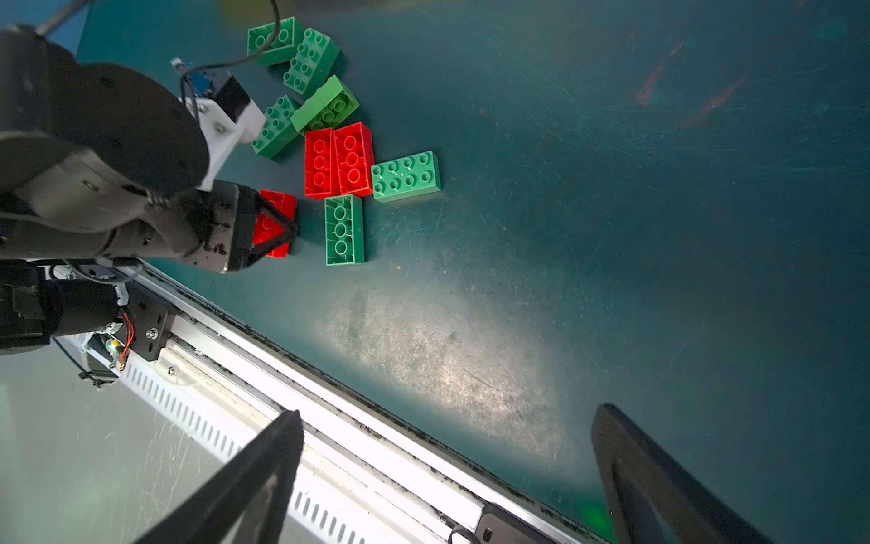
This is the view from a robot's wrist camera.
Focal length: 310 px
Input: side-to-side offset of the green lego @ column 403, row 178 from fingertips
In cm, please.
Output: That's 2.6 centimeters left.
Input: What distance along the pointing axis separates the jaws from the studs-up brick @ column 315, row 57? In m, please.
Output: 0.313 meters along the approach axis.
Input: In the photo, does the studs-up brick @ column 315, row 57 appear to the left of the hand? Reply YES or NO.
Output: YES
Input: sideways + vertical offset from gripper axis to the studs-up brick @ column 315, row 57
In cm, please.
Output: It's 12.2 centimeters left and 11.5 centimeters up in the gripper's frame.
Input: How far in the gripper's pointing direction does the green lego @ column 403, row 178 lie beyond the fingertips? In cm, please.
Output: 22.6 centimeters ahead.
